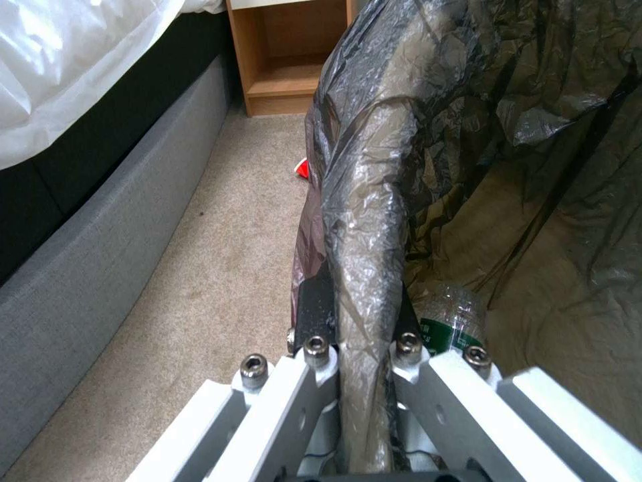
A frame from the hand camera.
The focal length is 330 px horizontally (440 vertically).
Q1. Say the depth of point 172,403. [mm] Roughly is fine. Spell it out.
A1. five hundred thirty-four millimetres

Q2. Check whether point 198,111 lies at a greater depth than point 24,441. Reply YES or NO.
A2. YES

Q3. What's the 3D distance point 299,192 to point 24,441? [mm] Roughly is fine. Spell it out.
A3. six hundred twenty-two millimetres

